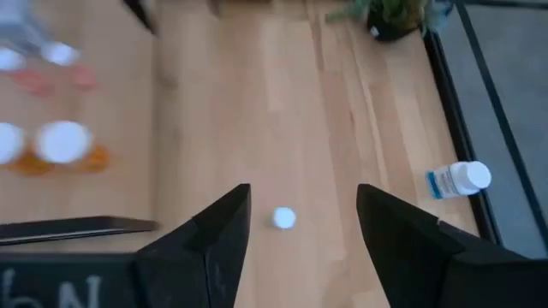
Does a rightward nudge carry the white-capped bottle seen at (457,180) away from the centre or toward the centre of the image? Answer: Away from the centre.
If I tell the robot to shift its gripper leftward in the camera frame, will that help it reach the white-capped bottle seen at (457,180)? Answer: No.
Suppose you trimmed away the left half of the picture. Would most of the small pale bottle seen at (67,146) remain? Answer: No.
